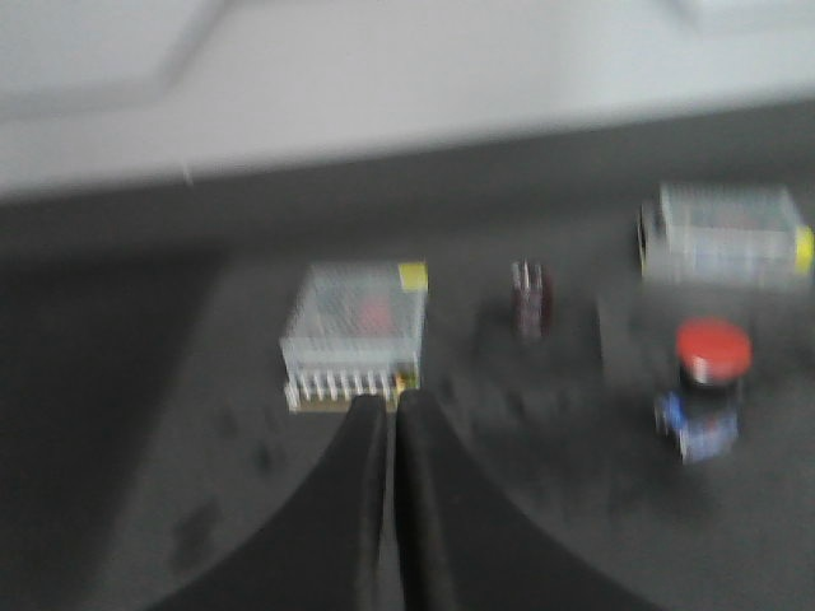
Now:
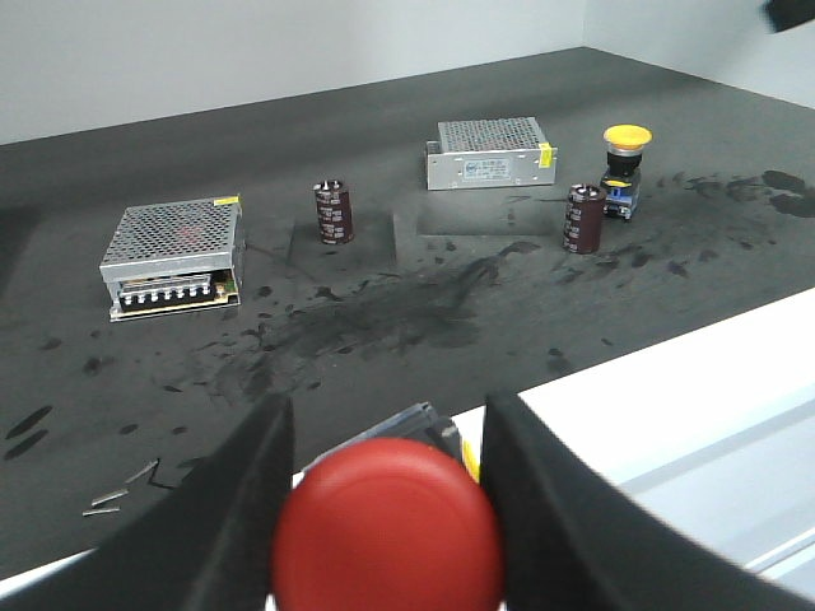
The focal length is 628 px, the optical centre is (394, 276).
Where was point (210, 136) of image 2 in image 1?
[398, 176]
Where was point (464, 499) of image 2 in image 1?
moved
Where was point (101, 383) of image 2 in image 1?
[271, 487]
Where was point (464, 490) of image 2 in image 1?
moved
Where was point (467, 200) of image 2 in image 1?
[693, 297]
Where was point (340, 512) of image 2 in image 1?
out of view
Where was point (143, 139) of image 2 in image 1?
[332, 173]
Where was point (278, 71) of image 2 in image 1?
[473, 106]
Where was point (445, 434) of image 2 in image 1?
out of view
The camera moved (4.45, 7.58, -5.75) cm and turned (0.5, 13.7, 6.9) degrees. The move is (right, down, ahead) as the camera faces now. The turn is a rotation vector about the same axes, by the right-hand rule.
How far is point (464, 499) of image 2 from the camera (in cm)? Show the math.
Match in image 1: it moved, so can't triangulate
Depth: about 9.4 cm
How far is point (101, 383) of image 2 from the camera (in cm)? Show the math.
Match in image 1: (271, 487)
Lens distortion: small
With the camera's turn undone = (271, 487) rotated by (-0.5, -13.7, -6.9) degrees = (134, 533)
Shift in y = 533 - 383 = 150 px
Pixels from centre = 533 - 276 = 257 px
Depth = (focal length * move down - pixels from centre * move ahead) / shift = (628 * 7.58 - 257 * (-5.75)) / 150 = (4760.24 - (-1477.75)) / 150 = 6237.99 / 150 = 41.6 cm
